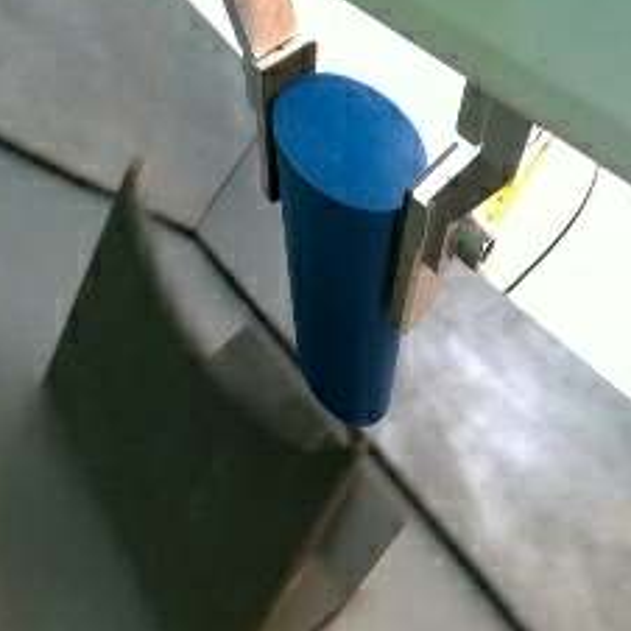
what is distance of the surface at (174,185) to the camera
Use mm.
Looks like 445 millimeters.

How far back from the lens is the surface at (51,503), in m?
Roughly 0.137 meters.

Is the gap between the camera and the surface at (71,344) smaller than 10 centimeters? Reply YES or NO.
NO

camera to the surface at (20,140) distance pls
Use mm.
It's 321 millimeters away.

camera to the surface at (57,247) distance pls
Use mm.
262 millimeters, roughly.

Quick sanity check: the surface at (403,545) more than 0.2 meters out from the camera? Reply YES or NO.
YES

